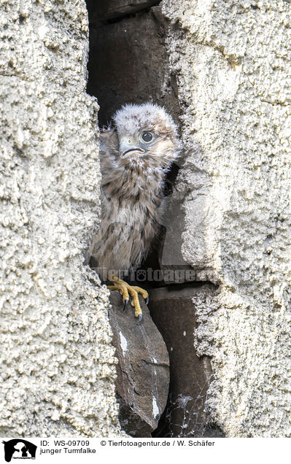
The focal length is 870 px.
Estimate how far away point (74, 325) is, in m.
0.704
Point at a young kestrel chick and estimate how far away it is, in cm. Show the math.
Position in the image: (133, 190)
Edge pixels: (125, 304), (146, 103)
Span in pixels = √((146 - 125)² + (304 - 103)²) = 202 px
Real span ≈ 21.0 cm
Distance = focal length × real span / span in pixels = 870 × 21.0 / 202 = 90.4 cm
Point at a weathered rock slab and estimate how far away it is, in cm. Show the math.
Position in the image: (138, 368)
Edge pixels: (117, 292), (146, 436)
Span in pixels = √((146 - 117)² + (436 - 292)²) = 147 px
Real span ≈ 13.6 cm
Distance = focal length × real span / span in pixels = 870 × 13.6 / 147 = 80.5 cm
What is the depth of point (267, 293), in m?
0.827
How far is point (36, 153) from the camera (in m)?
0.712
